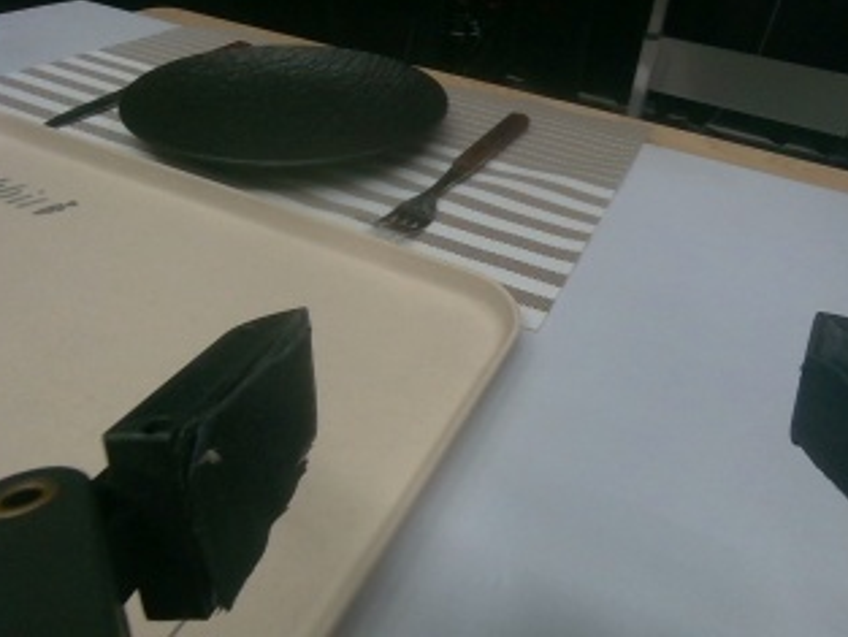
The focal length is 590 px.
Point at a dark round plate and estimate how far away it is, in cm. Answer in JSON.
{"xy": [277, 107], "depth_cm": 41.4}
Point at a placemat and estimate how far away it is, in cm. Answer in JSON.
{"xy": [521, 215], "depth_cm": 34.6}
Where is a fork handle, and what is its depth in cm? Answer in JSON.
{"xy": [510, 128], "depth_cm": 41.9}
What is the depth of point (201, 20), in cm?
63.6
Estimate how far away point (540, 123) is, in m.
0.453
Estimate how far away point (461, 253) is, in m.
0.309
